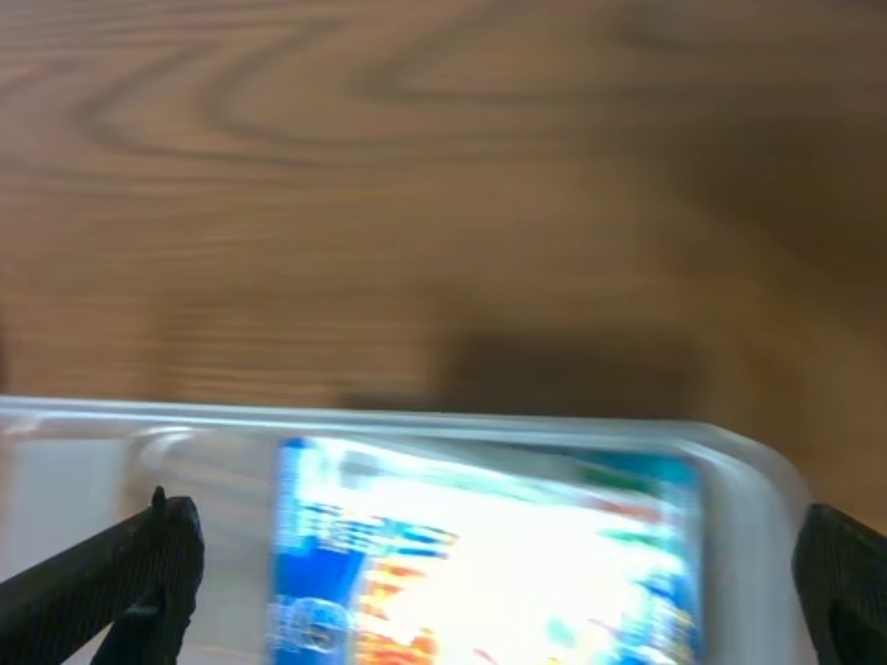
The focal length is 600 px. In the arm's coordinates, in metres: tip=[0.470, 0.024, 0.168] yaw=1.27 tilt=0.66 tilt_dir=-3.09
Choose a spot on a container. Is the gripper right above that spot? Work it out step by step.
Container: pixel (36, 470)
Going straight down, the gripper lands at: (595, 485)
Offset right in the picture ≈ -0.321 m
Offset up in the picture ≈ -0.001 m
Picture right, in the arm's axes = (cos(yaw), sin(yaw)) = (cos(1.27), sin(1.27)) = (0.296, 0.955)
Picture up, in the arm's axes = (-sin(yaw), cos(yaw)) = (-0.955, 0.296)
Move = offset right * picture right + offset up * picture up = -0.321 * (0.296, 0.955) + (-0.001) * (-0.955, 0.296) = (-0.094, -0.307) m
New position = tip + move = (0.470, 0.024) + (-0.094, -0.307) = (0.376, -0.283) m
Length of the move = sqrt((-0.094)^2 + (-0.307)^2) = 0.321 m
Lined up (within 0.02 m)? 0.321 >= 0.02, so no
